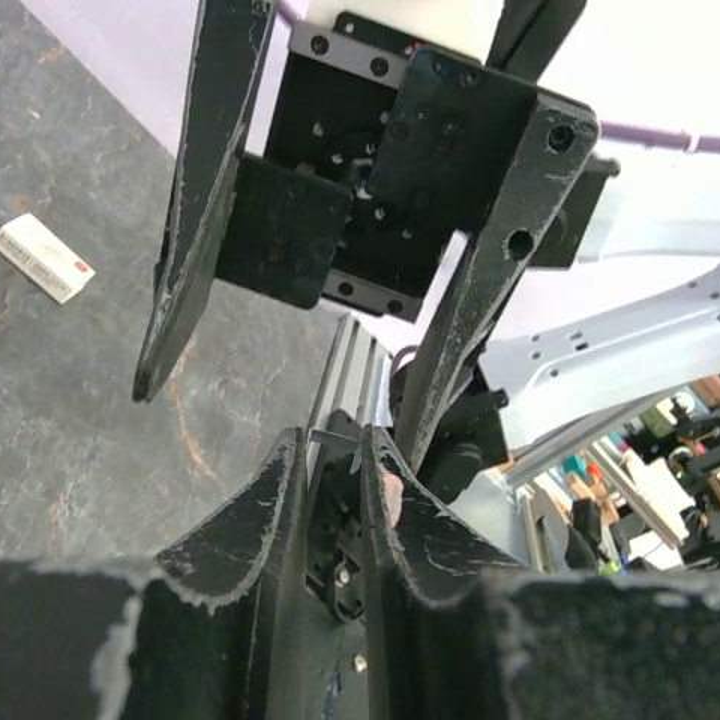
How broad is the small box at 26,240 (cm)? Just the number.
3.0

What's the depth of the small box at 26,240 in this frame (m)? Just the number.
0.391

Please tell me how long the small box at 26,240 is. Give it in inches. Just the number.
2.2

